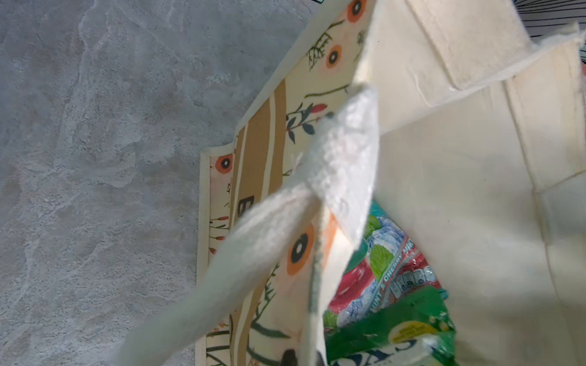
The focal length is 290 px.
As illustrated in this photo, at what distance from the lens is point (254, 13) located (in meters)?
0.446

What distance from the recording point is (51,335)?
25.2 cm

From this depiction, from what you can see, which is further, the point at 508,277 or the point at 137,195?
the point at 137,195

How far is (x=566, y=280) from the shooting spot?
189 millimetres

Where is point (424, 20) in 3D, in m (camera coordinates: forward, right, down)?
(0.132, 0.059, -0.067)

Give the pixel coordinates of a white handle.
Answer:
(248, 244)

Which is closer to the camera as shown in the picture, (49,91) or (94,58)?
(49,91)

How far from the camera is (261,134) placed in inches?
8.31

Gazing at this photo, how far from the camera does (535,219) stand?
7.41 inches

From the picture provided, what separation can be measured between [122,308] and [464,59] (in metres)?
0.325

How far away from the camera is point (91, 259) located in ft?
0.915

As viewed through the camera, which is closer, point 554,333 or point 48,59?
point 554,333

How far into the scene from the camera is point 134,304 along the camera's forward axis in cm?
27.9

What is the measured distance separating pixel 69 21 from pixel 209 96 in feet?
0.545

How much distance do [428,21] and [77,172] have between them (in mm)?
327

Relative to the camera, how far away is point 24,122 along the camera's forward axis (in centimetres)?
29.4

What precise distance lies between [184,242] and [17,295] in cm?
13.9

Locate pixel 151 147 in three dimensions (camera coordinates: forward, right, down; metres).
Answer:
(0.331, -0.157, -0.037)
